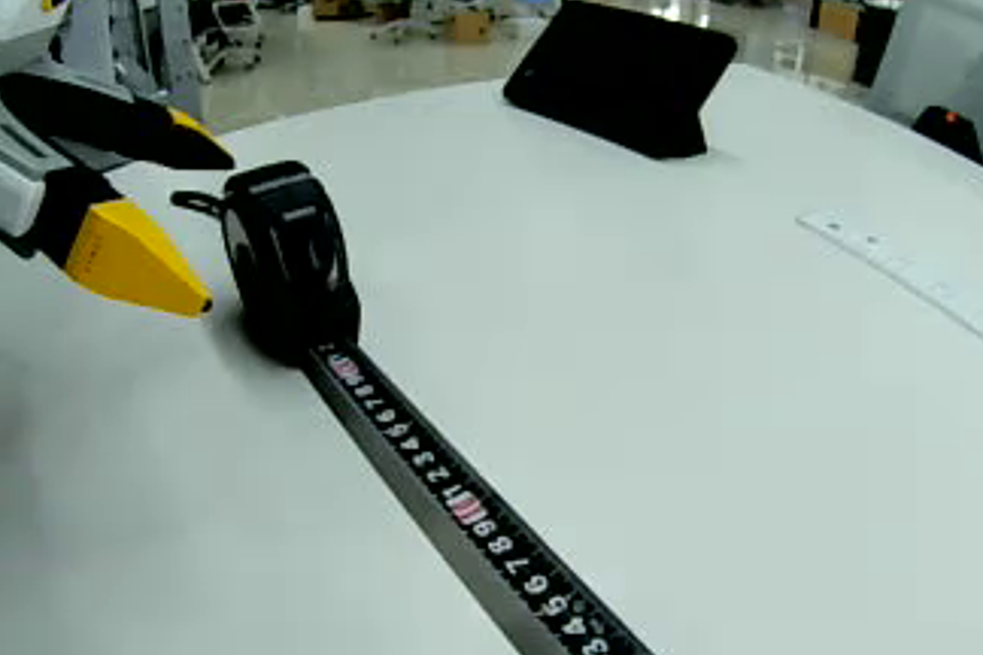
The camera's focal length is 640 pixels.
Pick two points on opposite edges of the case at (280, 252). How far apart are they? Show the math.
Actual span ~ 9.4 cm
Edges: (238, 175), (332, 345)
Span in pixels = sqrt((332 - 238)**2 + (345 - 175)**2) = 194 px
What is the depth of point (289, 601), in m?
0.208
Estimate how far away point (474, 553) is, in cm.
21.1
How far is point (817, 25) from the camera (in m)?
4.130
